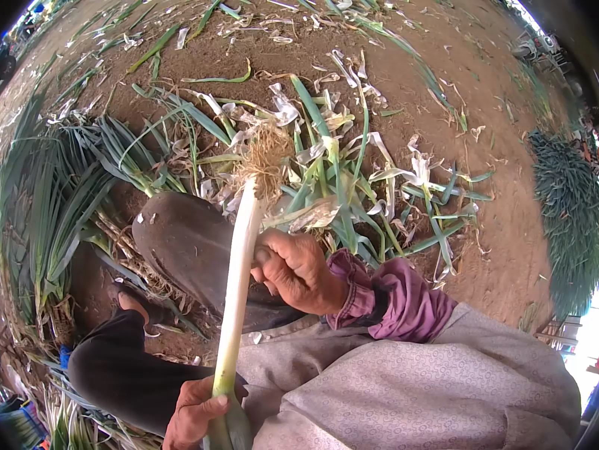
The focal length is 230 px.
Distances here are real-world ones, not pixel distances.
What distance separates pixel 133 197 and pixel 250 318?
2.103 ft

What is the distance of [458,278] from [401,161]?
0.55 meters

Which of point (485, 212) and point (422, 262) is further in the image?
point (485, 212)

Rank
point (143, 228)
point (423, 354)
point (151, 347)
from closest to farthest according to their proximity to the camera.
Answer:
point (423, 354)
point (143, 228)
point (151, 347)

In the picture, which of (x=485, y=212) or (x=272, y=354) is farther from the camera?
(x=485, y=212)

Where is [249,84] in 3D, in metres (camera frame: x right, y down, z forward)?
(-0.183, -0.522, 0.730)

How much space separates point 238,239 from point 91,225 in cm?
75.7

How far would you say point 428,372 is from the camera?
0.17 meters

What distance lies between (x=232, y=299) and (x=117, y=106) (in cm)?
101.2

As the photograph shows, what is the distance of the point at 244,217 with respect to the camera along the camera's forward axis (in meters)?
0.20

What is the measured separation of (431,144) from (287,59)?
69.1cm

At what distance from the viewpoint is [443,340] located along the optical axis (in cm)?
22.9

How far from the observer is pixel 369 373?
0.659 ft

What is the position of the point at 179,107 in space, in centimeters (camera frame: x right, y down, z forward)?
(-41.8, -41.7, 65.3)

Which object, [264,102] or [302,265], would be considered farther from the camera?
[264,102]

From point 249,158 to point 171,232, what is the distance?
0.48 metres

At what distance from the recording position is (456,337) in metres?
0.22

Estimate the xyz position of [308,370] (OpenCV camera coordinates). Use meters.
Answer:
(0.011, 0.188, 0.256)

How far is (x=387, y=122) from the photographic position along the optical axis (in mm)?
785

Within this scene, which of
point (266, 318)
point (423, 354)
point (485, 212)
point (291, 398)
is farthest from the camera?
point (485, 212)

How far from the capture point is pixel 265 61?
2.461 ft

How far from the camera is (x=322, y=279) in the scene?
8.54 inches

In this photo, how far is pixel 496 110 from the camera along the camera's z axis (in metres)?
0.97
